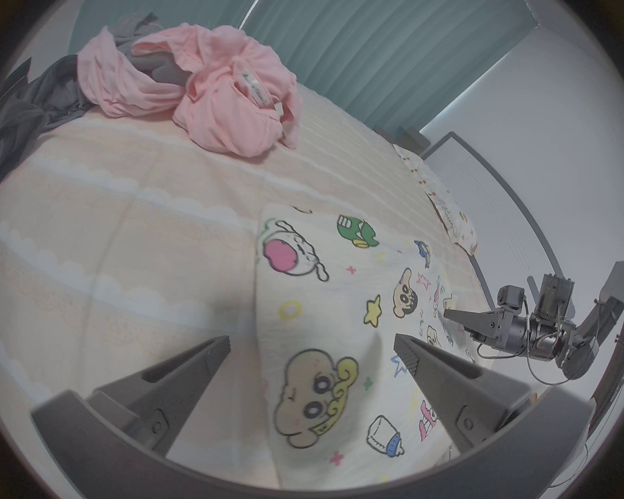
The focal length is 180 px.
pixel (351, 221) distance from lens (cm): 17.1
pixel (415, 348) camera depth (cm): 7.1
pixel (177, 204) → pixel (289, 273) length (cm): 10.3
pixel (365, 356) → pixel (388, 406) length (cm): 4.1
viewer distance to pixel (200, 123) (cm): 13.5
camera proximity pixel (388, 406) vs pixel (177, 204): pixel (388, 406)
